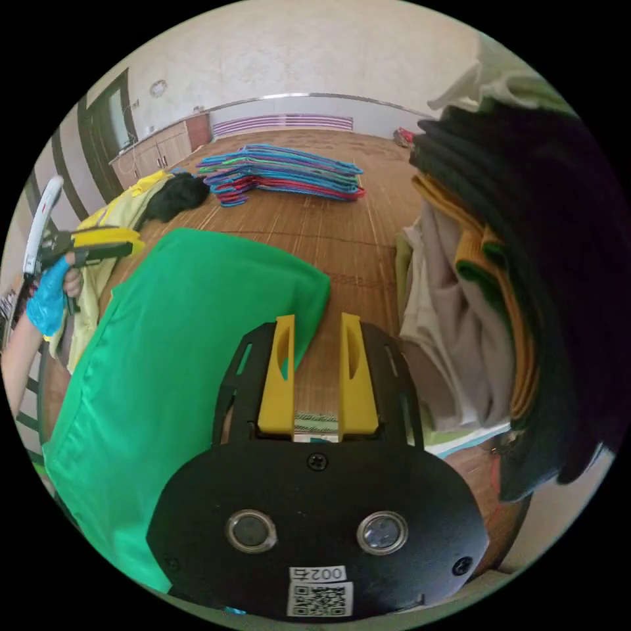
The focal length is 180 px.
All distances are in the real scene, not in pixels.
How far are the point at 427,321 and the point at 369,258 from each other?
0.549ft

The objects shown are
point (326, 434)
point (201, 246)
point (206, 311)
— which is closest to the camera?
point (326, 434)

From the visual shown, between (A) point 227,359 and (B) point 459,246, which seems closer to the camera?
(B) point 459,246

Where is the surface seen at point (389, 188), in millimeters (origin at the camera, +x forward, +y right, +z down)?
(477, 225, -414)

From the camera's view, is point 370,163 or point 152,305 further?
point 370,163

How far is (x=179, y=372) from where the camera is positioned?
174mm

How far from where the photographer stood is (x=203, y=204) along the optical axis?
1.271 feet

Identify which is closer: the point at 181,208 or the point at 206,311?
the point at 206,311

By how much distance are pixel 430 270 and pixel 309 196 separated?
14.47 inches

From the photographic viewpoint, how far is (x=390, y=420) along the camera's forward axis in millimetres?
61

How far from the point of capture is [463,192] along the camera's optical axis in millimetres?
93

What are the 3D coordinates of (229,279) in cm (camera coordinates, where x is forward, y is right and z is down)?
(23.7, -12.4, -5.6)

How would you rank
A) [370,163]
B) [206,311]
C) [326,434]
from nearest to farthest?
1. [326,434]
2. [206,311]
3. [370,163]

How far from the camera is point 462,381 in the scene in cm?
13.4

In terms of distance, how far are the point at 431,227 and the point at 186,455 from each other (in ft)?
1.265

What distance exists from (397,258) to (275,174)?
1.114ft

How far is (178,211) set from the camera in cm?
36.5

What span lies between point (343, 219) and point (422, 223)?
186 millimetres

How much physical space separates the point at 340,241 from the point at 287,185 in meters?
0.239

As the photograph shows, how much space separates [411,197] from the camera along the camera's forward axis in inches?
18.18

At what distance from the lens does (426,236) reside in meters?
0.203

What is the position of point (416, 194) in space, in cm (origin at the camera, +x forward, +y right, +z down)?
(48.0, 32.4, -41.2)

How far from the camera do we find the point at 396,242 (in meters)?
0.327
